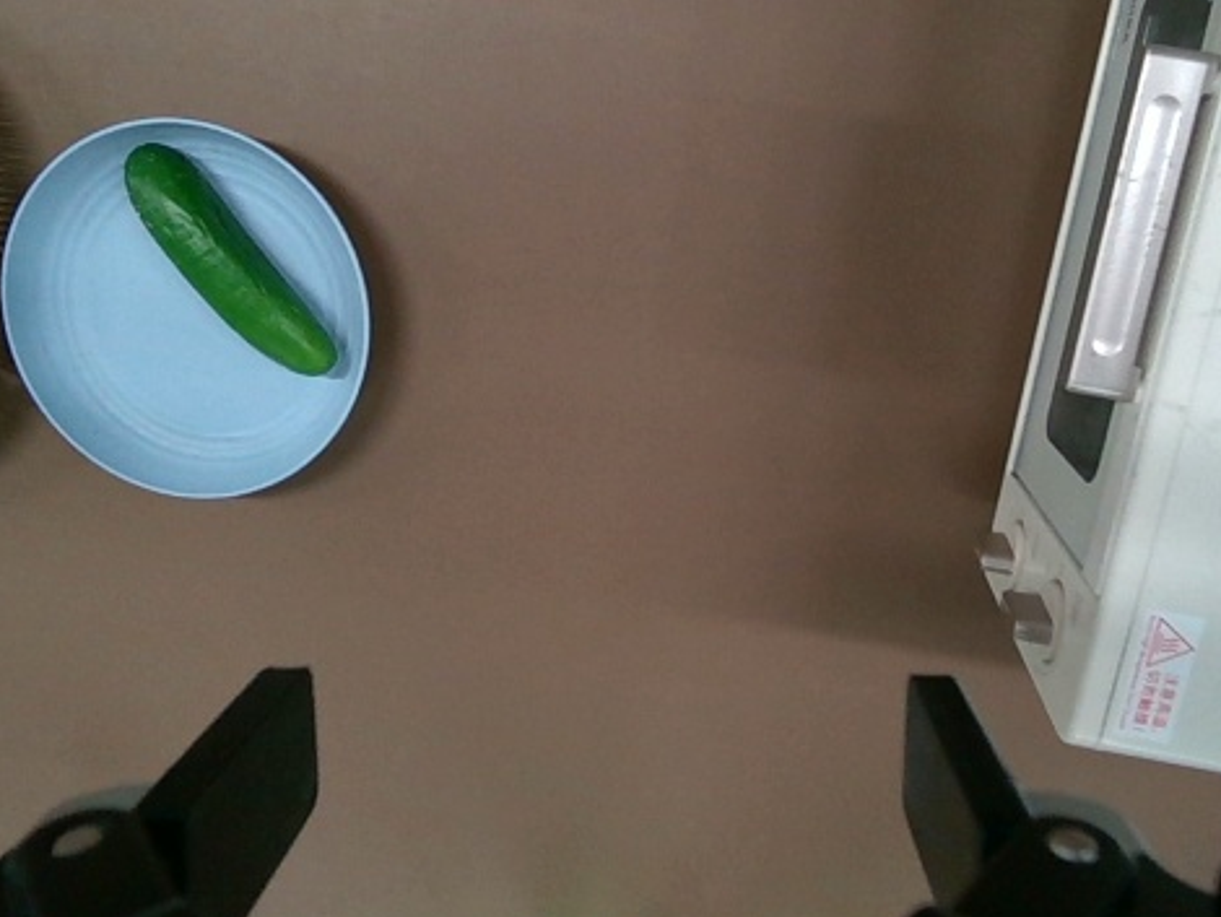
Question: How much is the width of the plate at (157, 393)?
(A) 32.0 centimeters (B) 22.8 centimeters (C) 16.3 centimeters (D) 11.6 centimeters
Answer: (B)

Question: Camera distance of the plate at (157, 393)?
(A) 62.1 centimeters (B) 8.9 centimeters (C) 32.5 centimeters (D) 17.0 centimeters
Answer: (A)

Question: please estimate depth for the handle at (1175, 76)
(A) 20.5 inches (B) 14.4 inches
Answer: (B)

